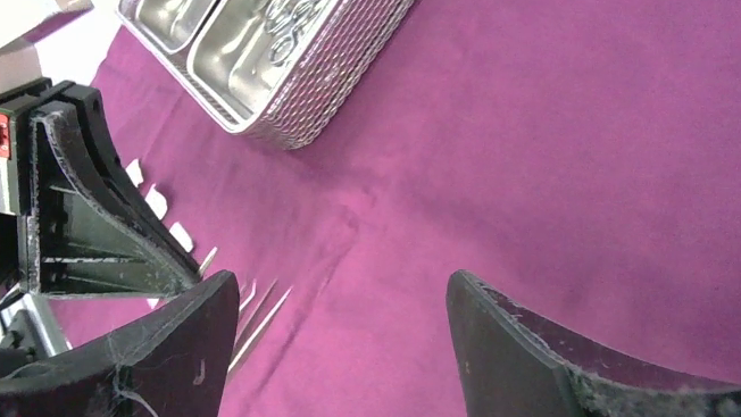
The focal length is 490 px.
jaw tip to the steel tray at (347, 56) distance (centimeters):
25.2
